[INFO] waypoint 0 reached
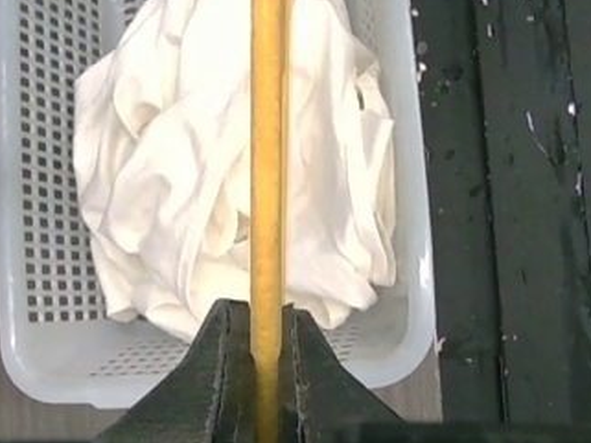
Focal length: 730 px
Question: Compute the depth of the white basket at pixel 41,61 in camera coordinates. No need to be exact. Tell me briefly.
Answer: Depth: 50 centimeters.

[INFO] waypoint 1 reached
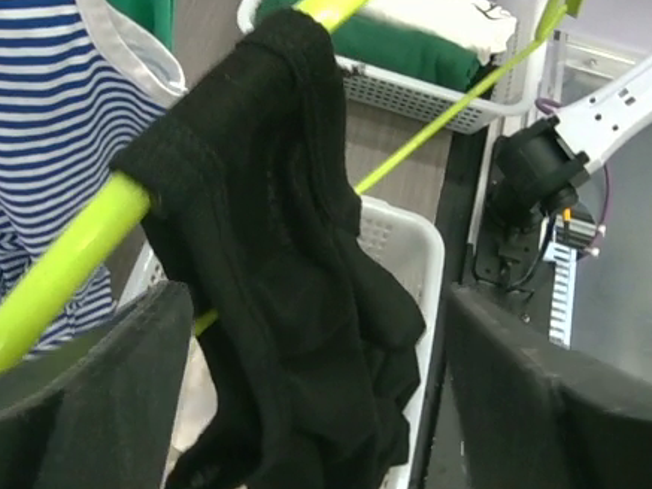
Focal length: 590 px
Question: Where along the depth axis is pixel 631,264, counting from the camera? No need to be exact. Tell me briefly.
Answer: Pixel 631,264 sits about 69 centimeters away.

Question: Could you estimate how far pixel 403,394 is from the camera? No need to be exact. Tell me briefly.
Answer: It's about 48 centimeters away.

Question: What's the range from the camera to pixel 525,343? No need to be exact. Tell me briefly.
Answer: It's roughly 10 centimeters from the lens.

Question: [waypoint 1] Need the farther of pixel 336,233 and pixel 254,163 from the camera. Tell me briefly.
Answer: Pixel 336,233.

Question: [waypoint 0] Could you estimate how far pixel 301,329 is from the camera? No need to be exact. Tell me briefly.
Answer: It's 12 centimeters away.

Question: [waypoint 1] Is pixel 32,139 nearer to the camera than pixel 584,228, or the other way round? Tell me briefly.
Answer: Looks like pixel 32,139.

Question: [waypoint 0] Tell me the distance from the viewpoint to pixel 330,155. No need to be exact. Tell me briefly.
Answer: I'd estimate 41 centimeters.

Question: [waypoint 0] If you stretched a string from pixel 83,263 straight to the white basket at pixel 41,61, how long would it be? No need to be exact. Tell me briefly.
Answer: That's roughly 14 centimeters.

